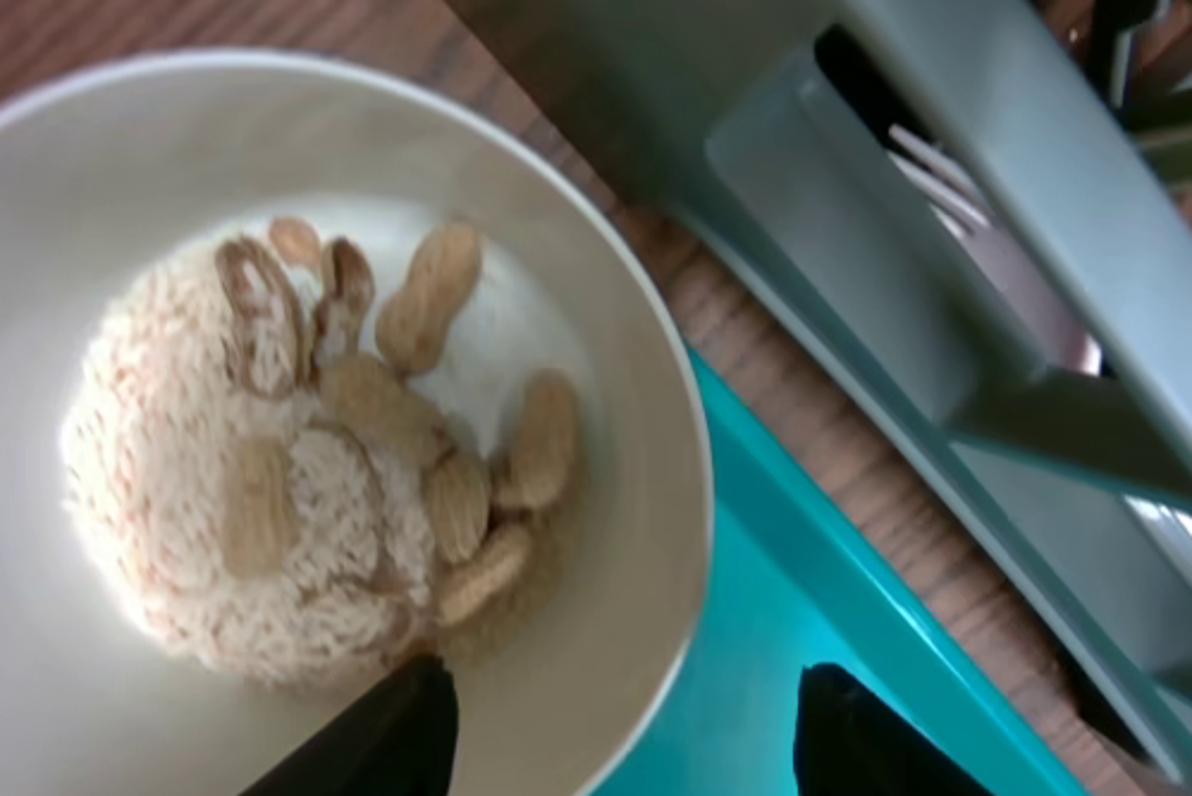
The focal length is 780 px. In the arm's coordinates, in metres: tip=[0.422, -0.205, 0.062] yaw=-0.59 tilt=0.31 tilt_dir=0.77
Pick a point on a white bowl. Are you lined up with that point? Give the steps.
White bowl: at (96, 742)
Going straight down, the gripper lands at: (608, 592)
Offset right in the picture ~ -0.081 m
Offset up in the picture ~ -0.023 m
Picture right, in the arm's axes = (cos(yaw), sin(yaw)) = (cos(-0.59), sin(-0.59)) = (0.831, -0.556)
Picture up, in the arm's axes = (-sin(yaw), cos(yaw)) = (0.556, 0.831)
Move = offset right * picture right + offset up * picture up = -0.081 * (0.831, -0.556) + (-0.023) * (0.556, 0.831) = (-0.080, 0.026) m
New position = tip + move = (0.422, -0.205) + (-0.080, 0.026) = (0.342, -0.179) m
Distance to move = sqrt((-0.080)**2 + 0.026**2) = 0.084 m
Lined up (within 0.02 m)? 0.084 >= 0.02, so no
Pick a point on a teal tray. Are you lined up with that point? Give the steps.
Teal tray: at (808, 603)
Going straight down, the gripper lands at: (608, 592)
Offset right in the picture ~ 0.044 m
Offset up in the picture ~ -0.015 m
Picture right, in the arm's axes = (cos(yaw), sin(yaw)) = (cos(-0.59), sin(-0.59)) = (0.831, -0.556)
Picture up, in the arm's axes = (-sin(yaw), cos(yaw)) = (0.556, 0.831)
Move = offset right * picture right + offset up * picture up = 0.044 * (0.831, -0.556) + (-0.015) * (0.556, 0.831) = (0.028, -0.037) m
New position = tip + move = (0.422, -0.205) + (0.028, -0.037) = (0.450, -0.242) m
Distance to move = sqrt(0.028**2 + (-0.037)**2) = 0.046 m
Lined up (within 0.02 m)? 0.046 >= 0.02, so no
